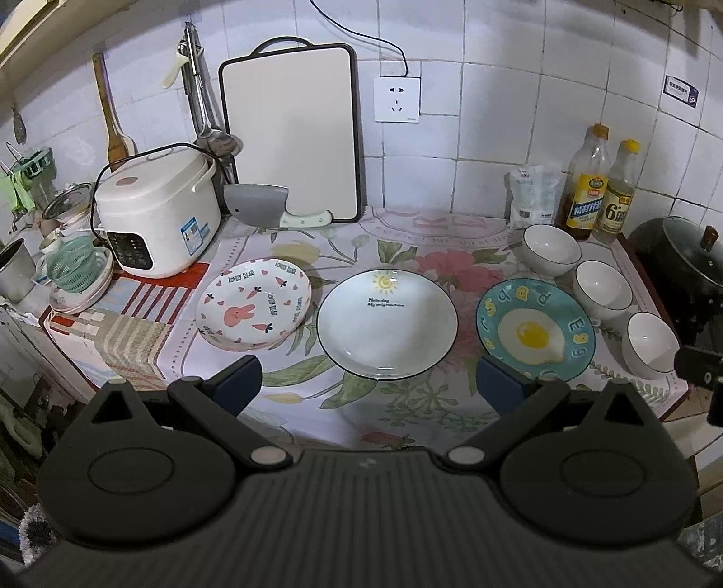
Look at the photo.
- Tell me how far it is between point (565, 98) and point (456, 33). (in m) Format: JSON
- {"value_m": 0.246}
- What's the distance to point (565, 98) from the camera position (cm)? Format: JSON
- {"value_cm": 50.6}
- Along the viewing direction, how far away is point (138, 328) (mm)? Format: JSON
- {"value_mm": 529}
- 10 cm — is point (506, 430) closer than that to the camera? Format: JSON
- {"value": true}
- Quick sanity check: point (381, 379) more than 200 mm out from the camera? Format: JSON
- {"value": true}
